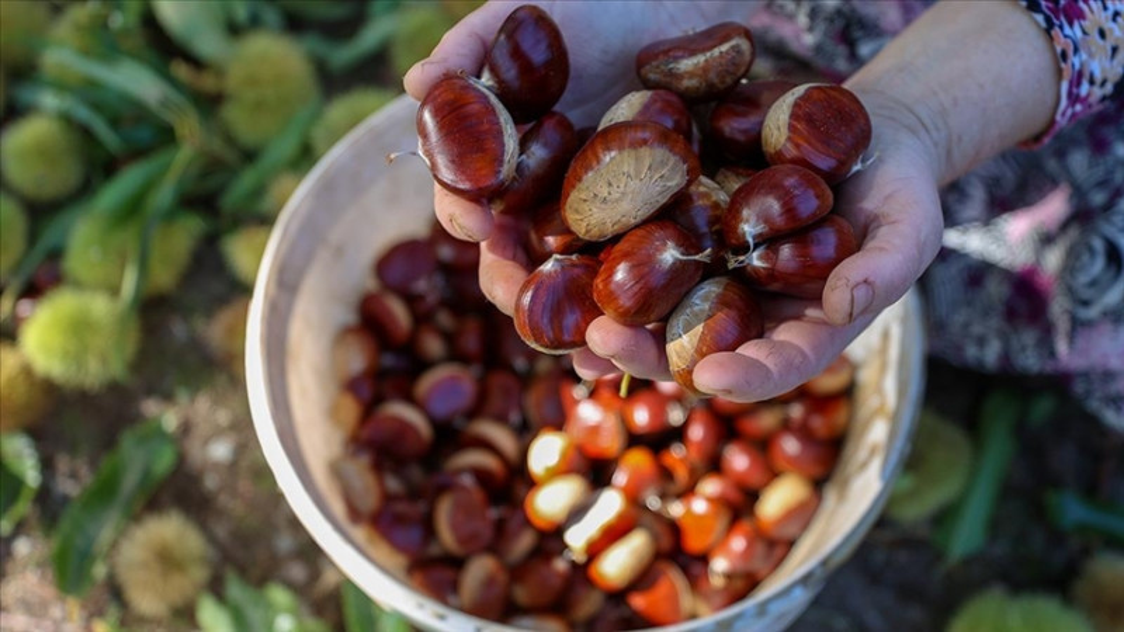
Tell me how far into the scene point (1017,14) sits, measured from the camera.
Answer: It's 406 millimetres away.
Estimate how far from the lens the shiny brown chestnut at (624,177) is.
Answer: 360 millimetres, roughly.
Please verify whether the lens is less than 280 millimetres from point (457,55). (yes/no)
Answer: no
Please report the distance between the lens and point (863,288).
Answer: The camera is 340 millimetres from point (863,288).
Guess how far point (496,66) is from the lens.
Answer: Point (496,66) sits about 379 millimetres away.
